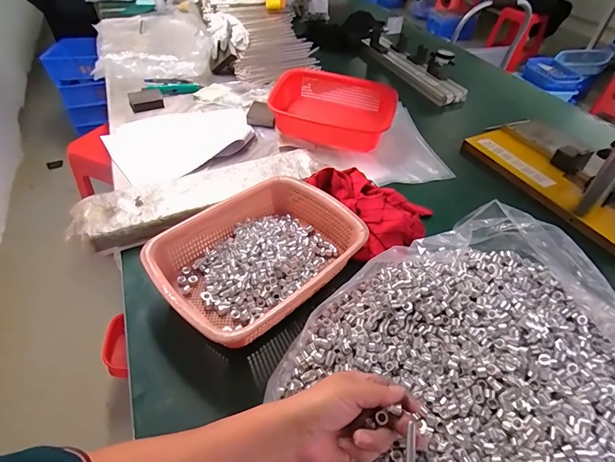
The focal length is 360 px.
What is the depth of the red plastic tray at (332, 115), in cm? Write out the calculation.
Edges: (267, 99), (392, 123)
True size ≈ 32.3 cm
Size in pixels = sqrt((392 - 267)^2 + (123 - 99)^2) = 127 px
Depth = focal length * true size / size in pixels = 360 * 32.3 / 127 = 91.6 cm
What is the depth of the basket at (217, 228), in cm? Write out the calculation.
Edges: (176, 312), (325, 192)
True size ≈ 29.0 cm
Size in pixels = sqrt((325 - 176)^2 + (312 - 192)^2) = 191 px
Depth = focal length * true size / size in pixels = 360 * 29.0 / 191 = 54.7 cm
